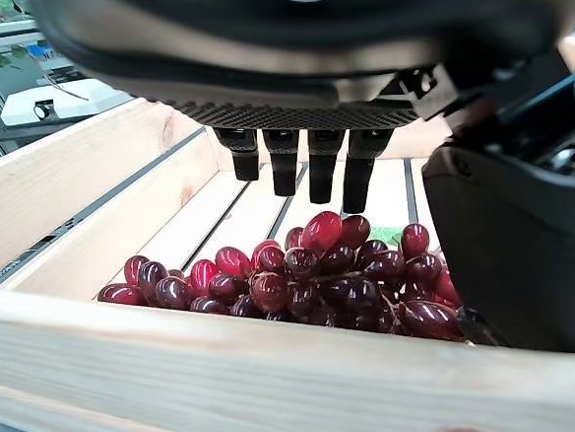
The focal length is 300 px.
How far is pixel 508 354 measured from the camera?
0.06 metres

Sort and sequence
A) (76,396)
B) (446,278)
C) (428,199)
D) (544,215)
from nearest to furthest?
(544,215), (428,199), (76,396), (446,278)

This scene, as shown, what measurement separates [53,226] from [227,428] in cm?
22.2

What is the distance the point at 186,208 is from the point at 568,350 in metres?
0.35

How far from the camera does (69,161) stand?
0.782ft

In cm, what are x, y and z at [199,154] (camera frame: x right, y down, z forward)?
(-11.0, -7.8, 38.1)

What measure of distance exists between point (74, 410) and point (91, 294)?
172mm

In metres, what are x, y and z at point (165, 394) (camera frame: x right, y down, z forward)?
(-0.033, 0.049, 0.083)

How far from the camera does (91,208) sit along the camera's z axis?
272 mm

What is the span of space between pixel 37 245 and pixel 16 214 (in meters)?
0.04

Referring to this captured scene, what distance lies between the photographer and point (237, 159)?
5.85 inches

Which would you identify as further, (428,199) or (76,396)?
(76,396)

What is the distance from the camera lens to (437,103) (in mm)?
60

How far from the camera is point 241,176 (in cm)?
16.1

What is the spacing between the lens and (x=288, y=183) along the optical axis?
165 millimetres

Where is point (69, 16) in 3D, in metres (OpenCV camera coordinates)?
(-0.033, -0.031, 0.047)

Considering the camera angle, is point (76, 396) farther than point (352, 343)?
Yes

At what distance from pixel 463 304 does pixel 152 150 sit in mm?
317

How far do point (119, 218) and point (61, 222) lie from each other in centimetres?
5.1

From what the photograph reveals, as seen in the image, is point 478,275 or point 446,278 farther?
point 446,278

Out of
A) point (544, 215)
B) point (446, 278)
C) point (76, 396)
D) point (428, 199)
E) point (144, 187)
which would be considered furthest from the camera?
point (144, 187)

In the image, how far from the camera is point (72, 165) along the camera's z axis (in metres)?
0.24

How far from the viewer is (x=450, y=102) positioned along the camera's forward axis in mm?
59
